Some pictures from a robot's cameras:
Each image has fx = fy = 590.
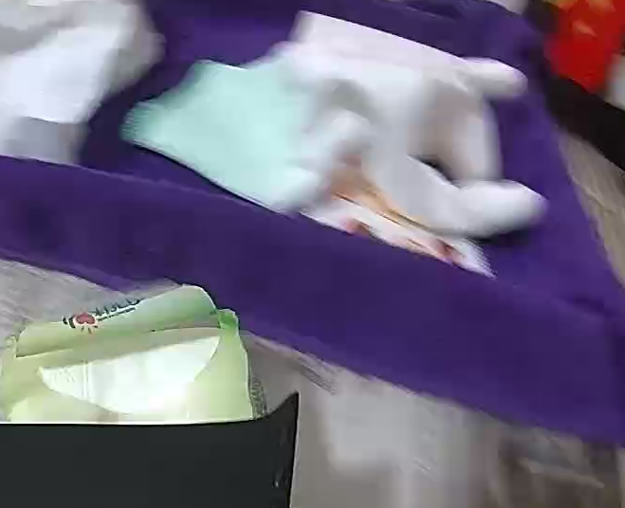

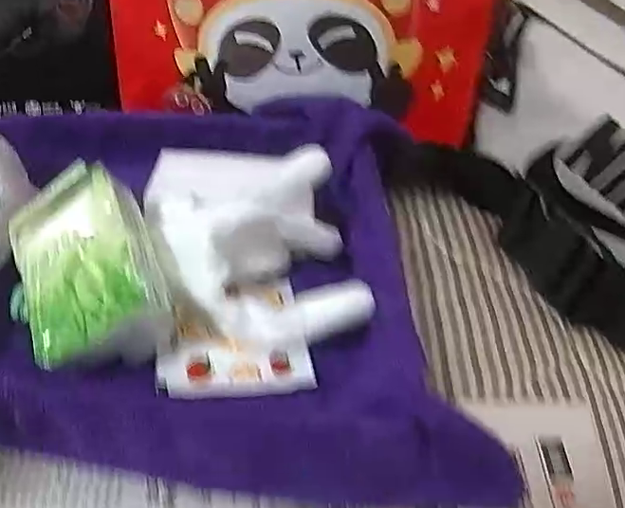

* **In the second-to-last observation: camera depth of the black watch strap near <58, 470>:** 93 mm
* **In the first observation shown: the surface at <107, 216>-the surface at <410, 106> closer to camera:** The surface at <107, 216>
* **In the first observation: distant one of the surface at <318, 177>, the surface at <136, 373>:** The surface at <318, 177>
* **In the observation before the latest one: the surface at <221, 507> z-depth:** 91 mm
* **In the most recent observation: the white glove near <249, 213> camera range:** 244 mm
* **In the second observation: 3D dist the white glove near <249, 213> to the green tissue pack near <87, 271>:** 72 mm
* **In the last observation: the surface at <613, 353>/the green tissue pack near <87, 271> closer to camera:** The green tissue pack near <87, 271>
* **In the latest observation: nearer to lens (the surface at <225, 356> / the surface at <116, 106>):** The surface at <225, 356>
